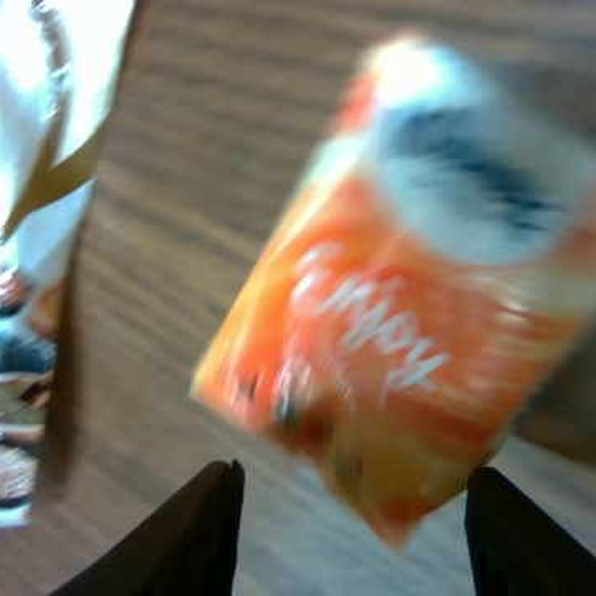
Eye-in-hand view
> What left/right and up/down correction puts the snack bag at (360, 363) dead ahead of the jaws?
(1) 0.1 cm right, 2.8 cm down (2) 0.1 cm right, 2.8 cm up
2
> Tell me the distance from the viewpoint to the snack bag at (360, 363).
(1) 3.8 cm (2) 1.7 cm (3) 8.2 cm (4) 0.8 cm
3
